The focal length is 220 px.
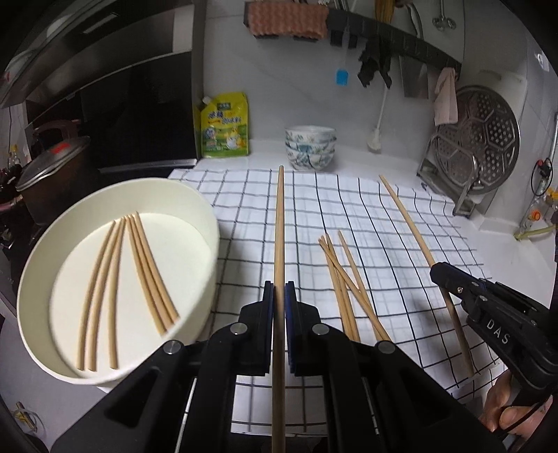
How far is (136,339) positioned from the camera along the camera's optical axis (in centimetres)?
15.4

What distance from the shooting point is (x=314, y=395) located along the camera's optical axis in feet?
0.502

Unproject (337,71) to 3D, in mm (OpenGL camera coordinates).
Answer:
(132, 367, -369)

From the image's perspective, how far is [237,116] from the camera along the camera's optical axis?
0.481m

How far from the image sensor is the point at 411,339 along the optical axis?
0.195 m

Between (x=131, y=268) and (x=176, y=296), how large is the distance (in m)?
0.078

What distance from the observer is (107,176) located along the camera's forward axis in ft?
1.509

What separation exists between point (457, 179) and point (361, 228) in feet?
1.193

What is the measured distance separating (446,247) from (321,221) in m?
0.258

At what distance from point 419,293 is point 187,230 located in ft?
1.106

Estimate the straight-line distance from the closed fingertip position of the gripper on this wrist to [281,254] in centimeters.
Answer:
2.5

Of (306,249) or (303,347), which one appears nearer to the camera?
(303,347)

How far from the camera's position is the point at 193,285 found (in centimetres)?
21.1

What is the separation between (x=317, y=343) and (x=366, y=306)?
0.180 m

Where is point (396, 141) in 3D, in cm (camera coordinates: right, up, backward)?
(34.9, 27.2, -52.1)

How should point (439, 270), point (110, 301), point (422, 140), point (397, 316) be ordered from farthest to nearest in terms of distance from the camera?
1. point (422, 140)
2. point (397, 316)
3. point (110, 301)
4. point (439, 270)

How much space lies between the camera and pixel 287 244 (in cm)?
30.1

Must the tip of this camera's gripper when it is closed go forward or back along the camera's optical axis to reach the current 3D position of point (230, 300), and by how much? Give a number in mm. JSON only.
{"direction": "forward", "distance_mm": 98}

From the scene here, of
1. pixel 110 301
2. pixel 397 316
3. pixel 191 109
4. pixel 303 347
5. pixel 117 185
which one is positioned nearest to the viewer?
pixel 303 347

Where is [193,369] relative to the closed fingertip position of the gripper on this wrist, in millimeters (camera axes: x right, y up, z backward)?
(-31, -14, 69)

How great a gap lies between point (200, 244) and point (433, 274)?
10.14 inches

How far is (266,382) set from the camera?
161 mm

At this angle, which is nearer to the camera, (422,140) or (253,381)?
(253,381)

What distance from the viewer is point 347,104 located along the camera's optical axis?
1.528 ft

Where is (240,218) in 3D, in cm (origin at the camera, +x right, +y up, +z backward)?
(-6.1, 2.4, -33.6)

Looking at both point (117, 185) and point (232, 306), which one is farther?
point (117, 185)

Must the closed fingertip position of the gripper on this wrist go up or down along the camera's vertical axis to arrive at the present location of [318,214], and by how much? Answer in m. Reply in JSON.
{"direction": "up", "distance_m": 0.067}
